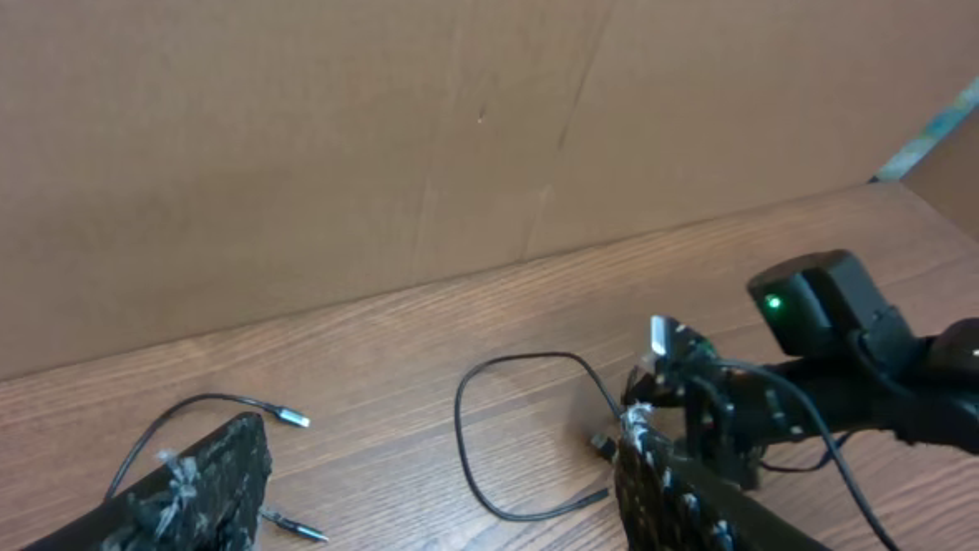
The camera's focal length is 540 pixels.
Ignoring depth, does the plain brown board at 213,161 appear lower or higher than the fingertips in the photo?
higher
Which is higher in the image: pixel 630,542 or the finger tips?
the finger tips
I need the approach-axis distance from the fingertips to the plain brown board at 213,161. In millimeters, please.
326 millimeters
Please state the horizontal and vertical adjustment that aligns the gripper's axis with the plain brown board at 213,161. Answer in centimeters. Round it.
left 18 centimeters; down 5 centimeters
